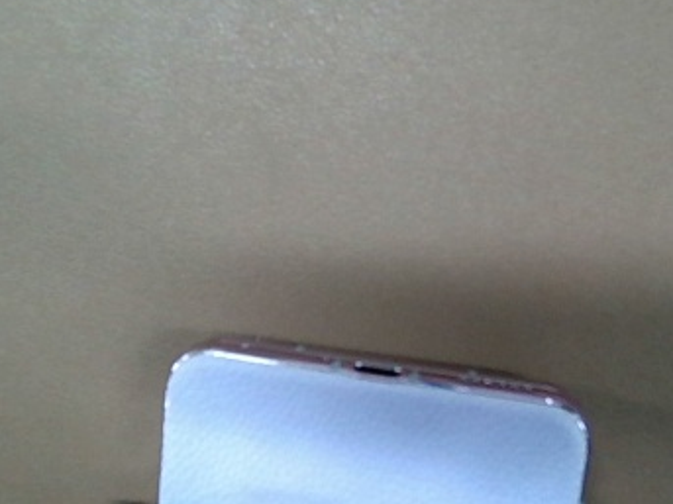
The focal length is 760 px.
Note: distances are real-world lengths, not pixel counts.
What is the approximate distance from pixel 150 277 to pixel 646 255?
93 millimetres

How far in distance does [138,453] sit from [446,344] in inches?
2.56

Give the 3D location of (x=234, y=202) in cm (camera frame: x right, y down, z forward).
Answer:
(-1.9, -0.9, 14.5)

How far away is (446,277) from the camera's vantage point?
0.457 ft

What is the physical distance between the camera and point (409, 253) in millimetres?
140

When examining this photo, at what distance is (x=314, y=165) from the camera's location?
141 mm

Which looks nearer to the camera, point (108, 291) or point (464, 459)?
point (464, 459)

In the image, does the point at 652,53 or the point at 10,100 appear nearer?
the point at 652,53

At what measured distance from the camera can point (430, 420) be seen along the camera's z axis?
127 mm

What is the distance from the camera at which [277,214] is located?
14.4cm

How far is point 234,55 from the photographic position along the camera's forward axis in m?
0.142

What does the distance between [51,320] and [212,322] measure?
1.28 inches

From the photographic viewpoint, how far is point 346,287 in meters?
0.143

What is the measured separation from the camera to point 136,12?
0.144m

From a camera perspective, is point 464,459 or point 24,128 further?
point 24,128

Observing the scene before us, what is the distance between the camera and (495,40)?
0.438 feet

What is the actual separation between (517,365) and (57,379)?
0.295 ft

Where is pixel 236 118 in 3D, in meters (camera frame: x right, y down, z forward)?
(-0.018, -0.025, 0.143)

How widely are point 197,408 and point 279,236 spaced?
0.035 meters

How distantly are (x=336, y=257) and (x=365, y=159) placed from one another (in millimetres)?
19

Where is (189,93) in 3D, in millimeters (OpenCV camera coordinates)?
(-27, -30, 144)
